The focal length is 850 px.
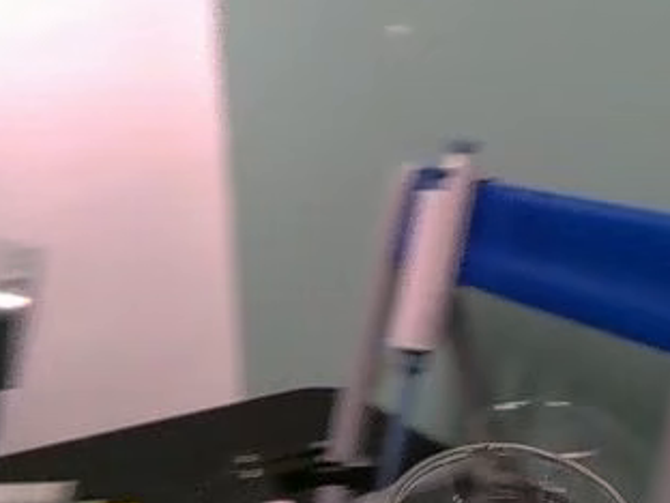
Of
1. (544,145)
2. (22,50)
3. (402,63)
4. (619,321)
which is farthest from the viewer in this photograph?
(22,50)

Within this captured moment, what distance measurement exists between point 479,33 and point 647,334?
33.2cm

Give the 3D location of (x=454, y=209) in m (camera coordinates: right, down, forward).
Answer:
(0.076, -0.026, 0.532)

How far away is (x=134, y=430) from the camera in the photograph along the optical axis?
0.817 meters

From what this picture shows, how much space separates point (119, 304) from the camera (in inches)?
44.24

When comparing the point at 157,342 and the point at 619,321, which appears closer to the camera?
the point at 619,321

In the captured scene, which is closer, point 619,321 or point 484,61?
point 619,321

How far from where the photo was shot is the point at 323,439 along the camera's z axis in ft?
2.597

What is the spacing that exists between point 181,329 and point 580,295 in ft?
2.599

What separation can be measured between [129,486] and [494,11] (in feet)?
1.579

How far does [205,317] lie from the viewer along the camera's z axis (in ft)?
3.863

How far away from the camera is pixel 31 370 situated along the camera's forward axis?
109.7 cm

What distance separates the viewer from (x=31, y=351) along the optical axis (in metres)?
1.091

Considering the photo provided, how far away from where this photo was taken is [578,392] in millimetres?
617

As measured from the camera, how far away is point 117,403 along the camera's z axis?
1.152 metres

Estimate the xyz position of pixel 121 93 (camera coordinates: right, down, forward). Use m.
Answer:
(-0.249, -0.186, 1.068)

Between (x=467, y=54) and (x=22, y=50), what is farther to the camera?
(x=22, y=50)

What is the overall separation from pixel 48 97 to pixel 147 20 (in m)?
0.146

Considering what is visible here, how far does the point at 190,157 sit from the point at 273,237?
0.535 ft

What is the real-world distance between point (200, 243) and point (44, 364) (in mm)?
242

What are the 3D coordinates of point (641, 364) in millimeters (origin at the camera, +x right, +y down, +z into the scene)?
(211, 78, 559)

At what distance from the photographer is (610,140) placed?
0.558m

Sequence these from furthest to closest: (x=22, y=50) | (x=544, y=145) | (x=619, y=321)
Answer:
1. (x=22, y=50)
2. (x=544, y=145)
3. (x=619, y=321)
